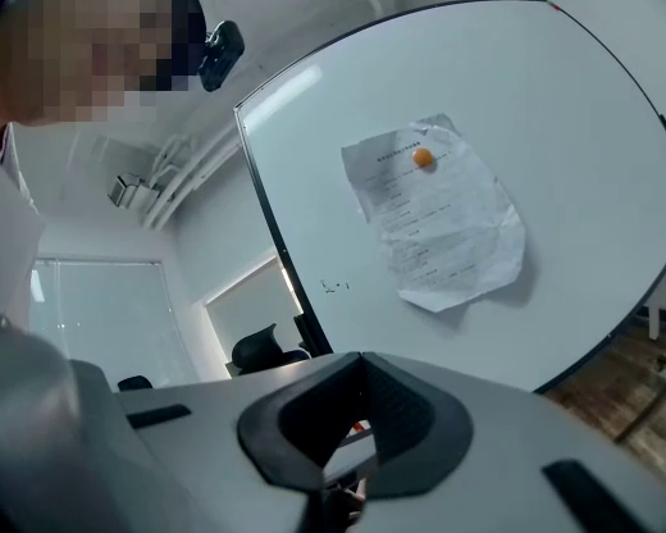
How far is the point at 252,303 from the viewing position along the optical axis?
1978 mm

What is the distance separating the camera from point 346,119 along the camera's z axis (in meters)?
0.307

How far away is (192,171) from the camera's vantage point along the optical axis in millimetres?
1669

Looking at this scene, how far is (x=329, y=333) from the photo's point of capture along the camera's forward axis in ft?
1.064

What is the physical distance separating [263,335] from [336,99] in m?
0.942

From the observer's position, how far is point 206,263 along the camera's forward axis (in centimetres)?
205.8

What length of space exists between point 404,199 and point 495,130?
8.17 inches

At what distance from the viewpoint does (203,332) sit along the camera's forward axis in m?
2.086

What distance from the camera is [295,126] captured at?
34.8 cm

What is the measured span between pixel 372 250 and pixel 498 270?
19.2cm

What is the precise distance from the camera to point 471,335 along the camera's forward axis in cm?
24.0

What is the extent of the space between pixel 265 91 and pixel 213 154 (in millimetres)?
1715

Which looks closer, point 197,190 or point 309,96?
point 309,96

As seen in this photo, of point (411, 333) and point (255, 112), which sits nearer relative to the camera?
point (411, 333)

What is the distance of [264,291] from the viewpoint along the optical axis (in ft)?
6.313

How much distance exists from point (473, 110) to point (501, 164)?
112mm

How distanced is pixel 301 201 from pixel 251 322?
197.5 centimetres

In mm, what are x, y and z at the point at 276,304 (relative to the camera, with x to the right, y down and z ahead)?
(-565, 371, 1885)

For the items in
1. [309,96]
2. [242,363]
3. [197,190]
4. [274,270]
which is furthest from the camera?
[197,190]

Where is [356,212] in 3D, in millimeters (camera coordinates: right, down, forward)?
(37, -88, 302)

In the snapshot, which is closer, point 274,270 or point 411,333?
point 411,333

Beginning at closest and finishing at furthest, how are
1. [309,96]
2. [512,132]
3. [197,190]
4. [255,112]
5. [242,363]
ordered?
[512,132]
[309,96]
[255,112]
[242,363]
[197,190]

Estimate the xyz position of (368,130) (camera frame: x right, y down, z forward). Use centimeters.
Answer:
(5.6, -23.9, 29.3)
